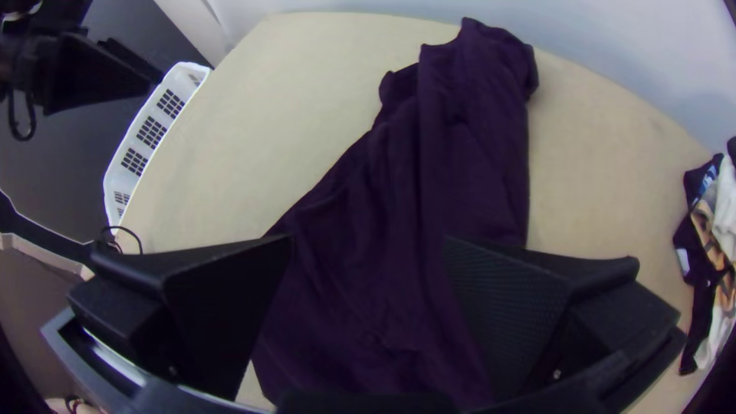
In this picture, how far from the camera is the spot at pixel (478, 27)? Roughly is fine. 264 mm.
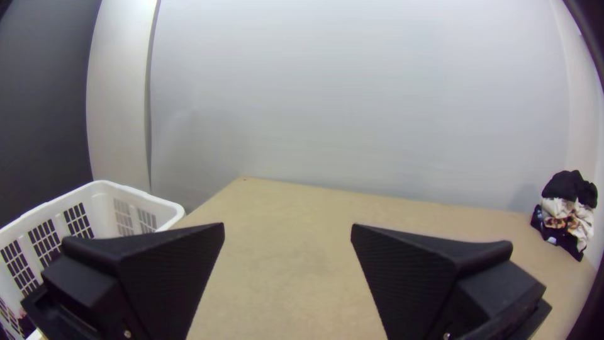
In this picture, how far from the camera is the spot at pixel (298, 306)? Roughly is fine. 188 mm.
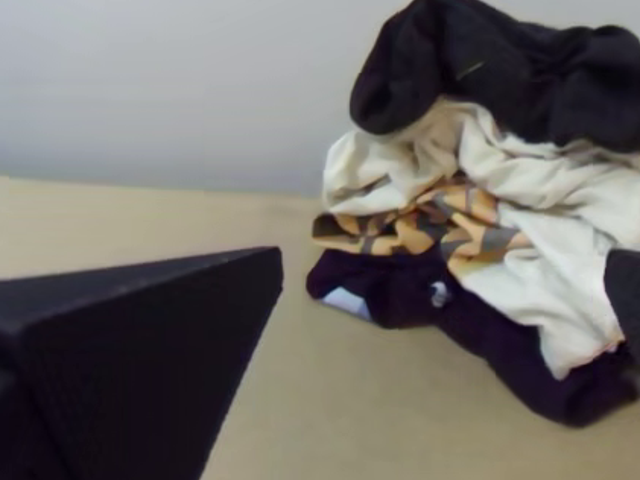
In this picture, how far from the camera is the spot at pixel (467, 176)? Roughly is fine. 310 mm.
